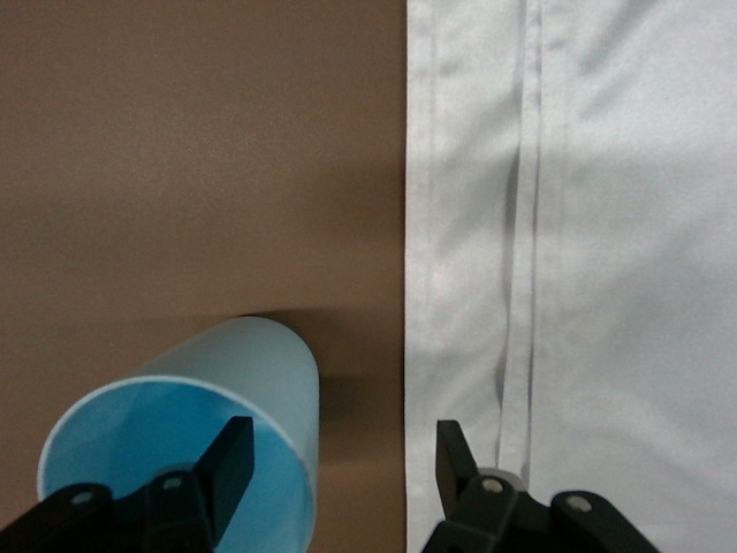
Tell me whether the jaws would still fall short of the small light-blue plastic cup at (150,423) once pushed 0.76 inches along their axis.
No.
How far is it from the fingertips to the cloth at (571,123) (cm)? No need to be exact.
15 centimeters.
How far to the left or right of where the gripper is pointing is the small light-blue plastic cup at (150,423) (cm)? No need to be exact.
8 centimeters left.
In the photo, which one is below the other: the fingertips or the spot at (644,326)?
The fingertips.
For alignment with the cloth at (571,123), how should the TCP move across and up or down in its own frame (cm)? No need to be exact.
9 centimeters right, then 12 centimeters up.
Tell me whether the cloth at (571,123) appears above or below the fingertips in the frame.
Above.
